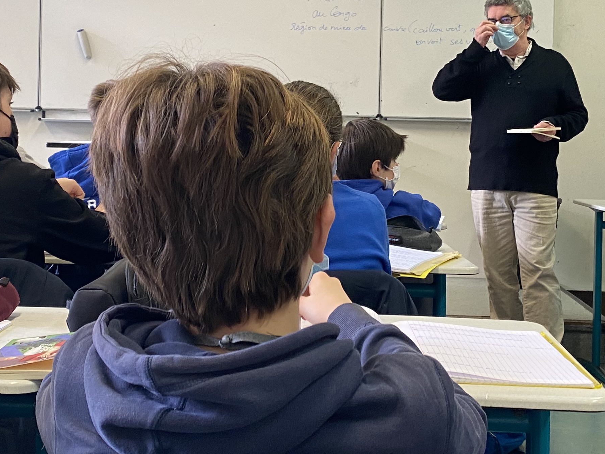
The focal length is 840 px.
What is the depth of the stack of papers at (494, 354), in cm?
138.5
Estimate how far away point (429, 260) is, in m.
2.242
